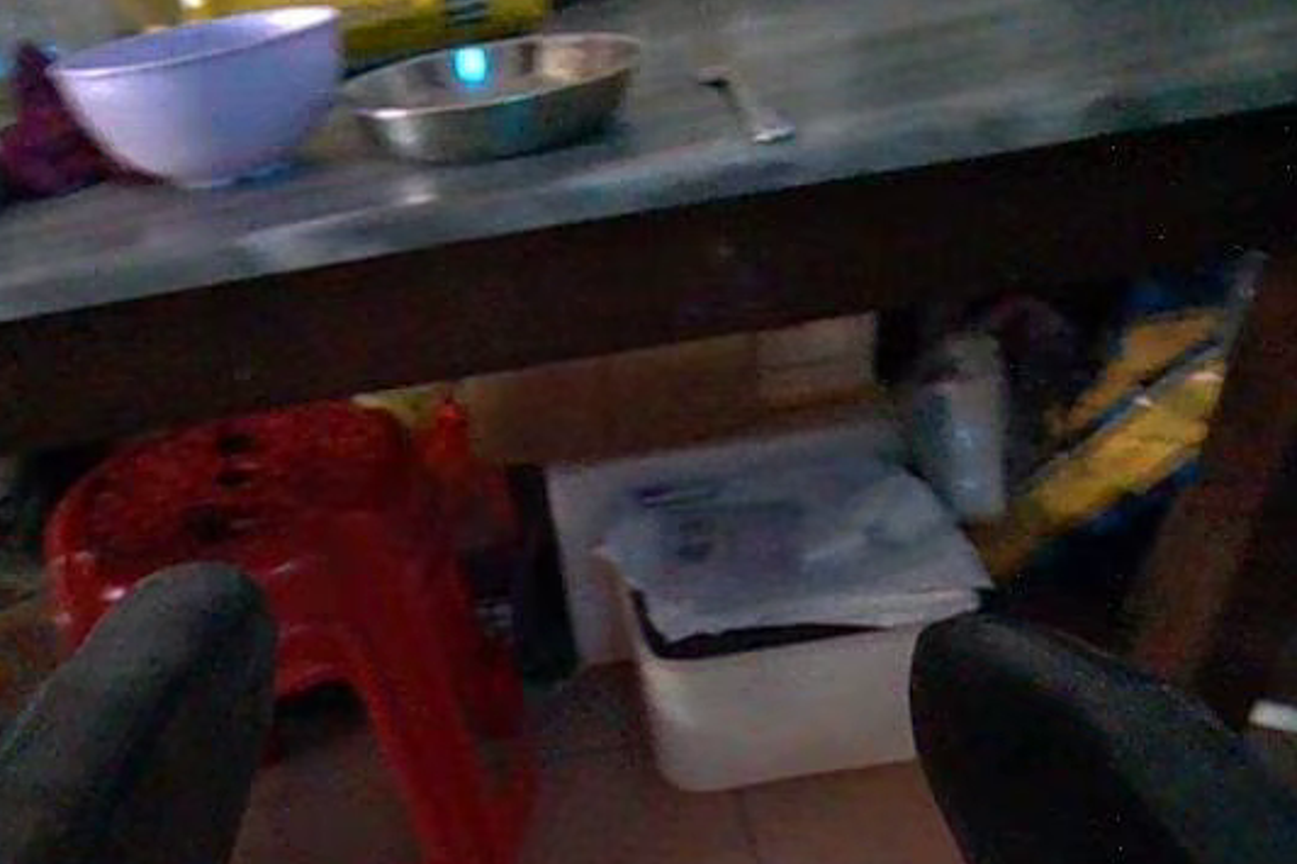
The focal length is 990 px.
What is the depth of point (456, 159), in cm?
46.1
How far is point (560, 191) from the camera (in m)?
0.422
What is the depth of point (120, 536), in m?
0.747
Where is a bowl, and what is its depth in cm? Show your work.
Location: (200, 105)
Edge pixels: (89, 128), (339, 76)
Apparent size = sqrt((339 - 89)^2 + (128 - 76)^2) = 255 px
Real size ≈ 12.5 cm
Depth = focal length * real size / apparent size = 990 * 12.5 / 255 = 48.5 cm
